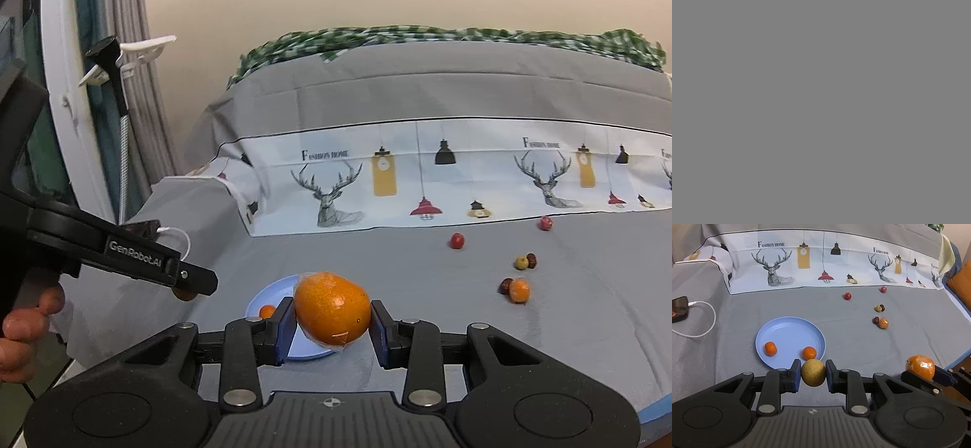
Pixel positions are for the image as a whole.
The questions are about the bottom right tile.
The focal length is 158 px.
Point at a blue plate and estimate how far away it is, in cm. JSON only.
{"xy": [785, 322], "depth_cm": 49.0}
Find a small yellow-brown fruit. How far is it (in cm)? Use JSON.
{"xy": [813, 372], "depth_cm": 12.6}
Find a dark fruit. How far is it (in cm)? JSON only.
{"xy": [876, 320], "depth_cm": 56.8}
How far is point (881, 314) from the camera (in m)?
0.612
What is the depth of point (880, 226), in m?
0.697
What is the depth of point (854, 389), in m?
0.077
